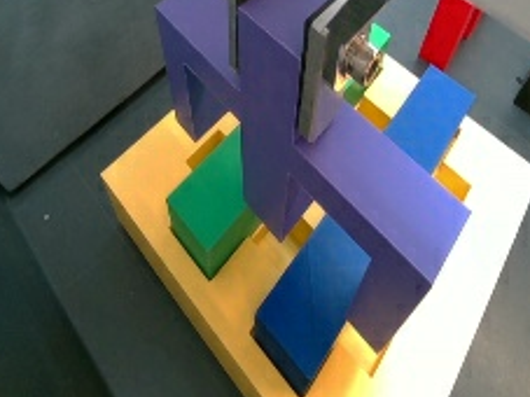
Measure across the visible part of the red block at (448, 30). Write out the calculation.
Real span ≈ 3.8 cm
Opposite edges: (430, 21), (465, 39)
Apparent span = √((465 - 430)² + (39 - 21)²) = 39 px
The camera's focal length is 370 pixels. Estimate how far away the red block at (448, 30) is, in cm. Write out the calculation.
Depth = focal length · real span / apparent span = 370 · 3.8 / 39 = 36.1 cm
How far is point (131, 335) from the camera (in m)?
0.26
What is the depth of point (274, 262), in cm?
25.4
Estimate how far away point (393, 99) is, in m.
0.30
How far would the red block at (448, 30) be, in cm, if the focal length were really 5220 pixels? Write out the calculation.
Depth = focal length · real span / apparent span = 5220 · 3.8 / 39 = 508.6 cm
